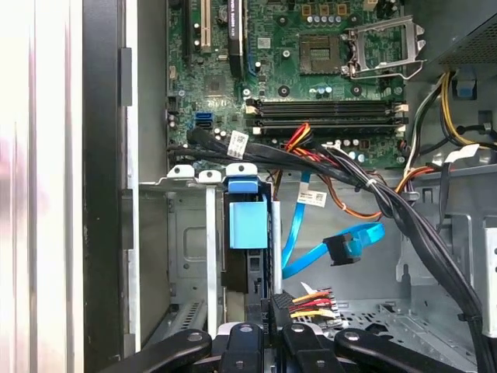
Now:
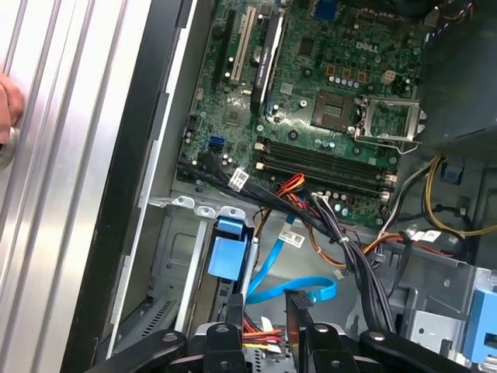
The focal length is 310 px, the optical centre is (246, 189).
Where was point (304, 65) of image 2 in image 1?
[276, 13]
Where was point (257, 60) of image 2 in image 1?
[225, 19]
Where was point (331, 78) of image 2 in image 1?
[310, 19]
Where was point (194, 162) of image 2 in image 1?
[185, 146]
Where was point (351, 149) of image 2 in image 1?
[350, 90]
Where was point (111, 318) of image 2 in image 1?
[129, 327]
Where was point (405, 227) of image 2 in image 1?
[430, 158]
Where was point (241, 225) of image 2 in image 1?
[255, 182]
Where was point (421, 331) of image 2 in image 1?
[496, 251]
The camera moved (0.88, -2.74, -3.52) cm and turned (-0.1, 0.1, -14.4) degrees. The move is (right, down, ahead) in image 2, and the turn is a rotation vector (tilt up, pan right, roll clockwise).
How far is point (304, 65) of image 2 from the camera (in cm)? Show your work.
In image 1: (276, 13)
Lens distortion: small
Without the rotation = (276, 13) rotated by (0.1, -0.1, 14.4) degrees = (318, 25)
Shift in y = 25 − 65 = -40 px
Pixels from centre = 25 − 189 = -164 px
Depth = (focal length × move down − pixels from centre × move ahead) / shift = (310 × (-2.74) − (-164) × (-3.52)) / (-40) = (-849.4 − 577.28) / (-40) = -1426.68 / (-40) = 35.7 cm
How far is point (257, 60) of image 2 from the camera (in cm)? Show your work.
In image 1: (225, 19)
Lens distortion: small
Without the rotation = (225, 19) rotated by (0.1, -0.1, 14.4) degrees = (267, 18)
Shift in y = 18 − 60 = -42 px
Pixels from centre = 18 − 189 = -171 px
Depth = (focal length × move down − pixels from centre × move ahead) / shift = (310 × (-2.74) − (-171) × (-3.52)) / (-42) = (-849.4 − 601.92) / (-42) = -1451.32 / (-42) = 34.6 cm
